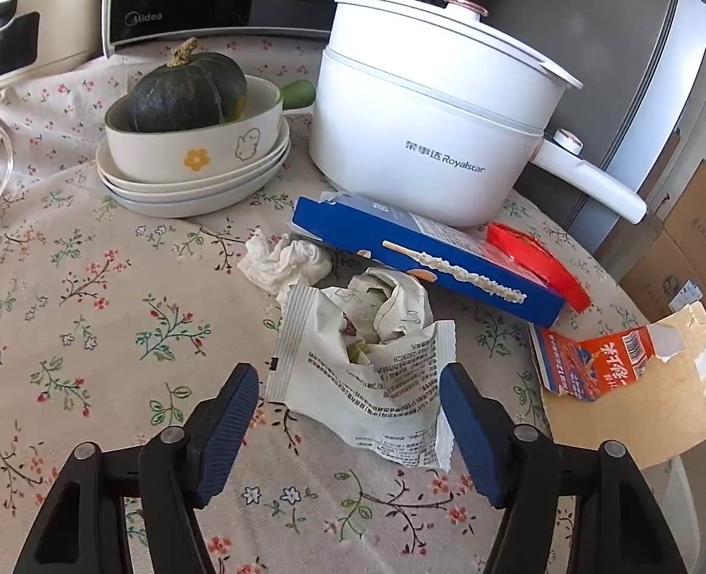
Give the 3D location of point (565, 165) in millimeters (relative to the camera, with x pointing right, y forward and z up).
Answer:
(232, 285, 132)

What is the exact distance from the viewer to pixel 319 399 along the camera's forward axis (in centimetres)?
14.0

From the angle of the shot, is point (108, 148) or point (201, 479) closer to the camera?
point (201, 479)

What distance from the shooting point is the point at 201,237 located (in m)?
0.218

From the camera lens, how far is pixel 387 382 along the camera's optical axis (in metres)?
0.133

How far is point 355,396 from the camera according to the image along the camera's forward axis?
13.4 cm

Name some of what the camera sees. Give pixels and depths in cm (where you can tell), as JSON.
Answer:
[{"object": "crumpled tissue", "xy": [281, 259], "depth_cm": 18.1}, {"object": "torn orange-and-tan carton", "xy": [629, 371]}, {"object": "white Royalstar pot", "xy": [430, 127], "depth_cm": 20.8}, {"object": "crumpled white snack wrapper", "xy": [361, 378], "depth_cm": 13.1}, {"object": "red lid", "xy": [538, 259], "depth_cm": 20.9}, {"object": "blue box", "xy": [426, 259], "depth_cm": 17.6}]

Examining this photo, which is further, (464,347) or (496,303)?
(464,347)

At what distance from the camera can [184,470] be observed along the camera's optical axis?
2.47 inches

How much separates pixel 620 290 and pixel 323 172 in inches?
15.32

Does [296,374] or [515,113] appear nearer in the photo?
[296,374]

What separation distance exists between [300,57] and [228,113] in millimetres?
232

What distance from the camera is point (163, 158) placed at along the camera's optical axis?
177mm

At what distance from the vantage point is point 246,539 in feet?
0.356

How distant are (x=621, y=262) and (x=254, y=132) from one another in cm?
134.3

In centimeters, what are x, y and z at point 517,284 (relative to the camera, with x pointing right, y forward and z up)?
(9.9, 18.0, 0.1)

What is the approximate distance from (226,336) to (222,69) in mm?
190

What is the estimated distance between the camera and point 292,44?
1.097 feet
